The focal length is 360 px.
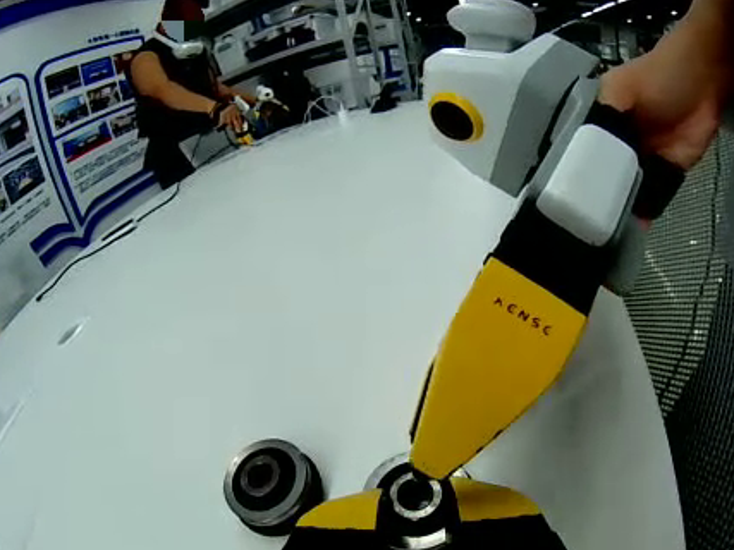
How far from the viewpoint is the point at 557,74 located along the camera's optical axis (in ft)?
0.37

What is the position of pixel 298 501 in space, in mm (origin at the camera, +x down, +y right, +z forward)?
(88, -30, 122)

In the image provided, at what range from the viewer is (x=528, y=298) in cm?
7.5

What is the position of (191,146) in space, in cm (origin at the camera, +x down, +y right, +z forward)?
(-55.7, -75.1, 135.7)

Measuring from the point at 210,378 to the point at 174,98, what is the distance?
4.337ft

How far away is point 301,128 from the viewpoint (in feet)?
4.87

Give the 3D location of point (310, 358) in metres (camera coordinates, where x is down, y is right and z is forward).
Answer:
(0.051, -0.036, 0.220)

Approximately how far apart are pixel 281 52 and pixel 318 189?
82.90 inches

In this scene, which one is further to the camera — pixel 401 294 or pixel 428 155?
pixel 428 155

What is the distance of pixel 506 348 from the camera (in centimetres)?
7.3

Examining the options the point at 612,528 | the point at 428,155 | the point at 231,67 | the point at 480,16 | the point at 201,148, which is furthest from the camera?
the point at 231,67

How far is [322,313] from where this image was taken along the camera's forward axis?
0.847 feet

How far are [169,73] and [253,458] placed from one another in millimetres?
1578

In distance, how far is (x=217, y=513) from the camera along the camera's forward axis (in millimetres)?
139

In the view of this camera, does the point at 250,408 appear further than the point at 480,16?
Yes

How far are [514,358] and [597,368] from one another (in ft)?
0.41

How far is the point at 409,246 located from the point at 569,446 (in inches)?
8.46

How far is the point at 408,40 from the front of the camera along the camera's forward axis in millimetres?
3256

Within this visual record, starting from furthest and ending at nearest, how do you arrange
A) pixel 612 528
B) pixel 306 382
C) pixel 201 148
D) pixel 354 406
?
pixel 201 148
pixel 306 382
pixel 354 406
pixel 612 528

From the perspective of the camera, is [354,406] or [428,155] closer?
[354,406]

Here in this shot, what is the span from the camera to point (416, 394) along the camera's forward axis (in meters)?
0.18

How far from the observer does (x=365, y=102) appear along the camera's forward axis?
2.28 meters

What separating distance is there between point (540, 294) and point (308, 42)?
8.353 feet
